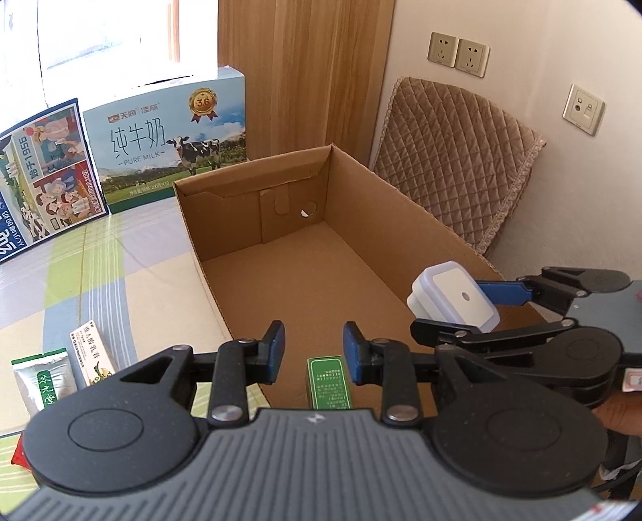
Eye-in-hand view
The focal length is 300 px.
Q1. I'm wondering how far pixel <287, 147> is from pixel <252, 320>.
A) 28.9 cm B) 54.0 cm
A1. B)

Q2. I'm wondering how far pixel <479, 472> is from pixel <106, 404>.
A) 84.3 cm B) 8.2 cm C) 38.8 cm D) 17.9 cm
A2. B)

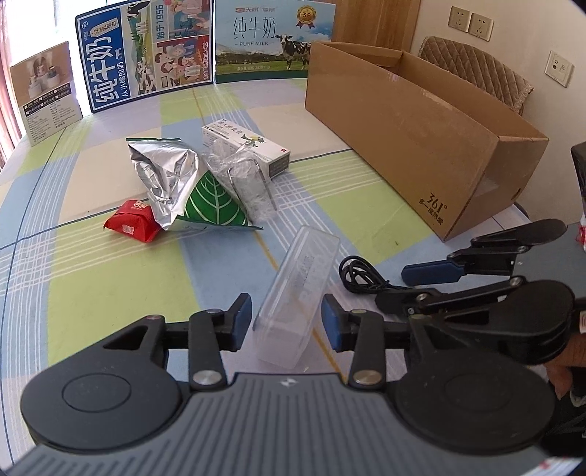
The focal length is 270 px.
Q3. I'm wondering how far pixel <416, 143> is from pixel <67, 179>.
A) 76.4 cm B) 131.1 cm C) 44.5 cm D) 26.0 cm
A3. C)

Q4. I'm wondering how far pixel <153, 90> is from pixel <502, 131>.
A) 97.5 cm B) 145.8 cm C) 43.6 cm D) 65.2 cm
A4. D)

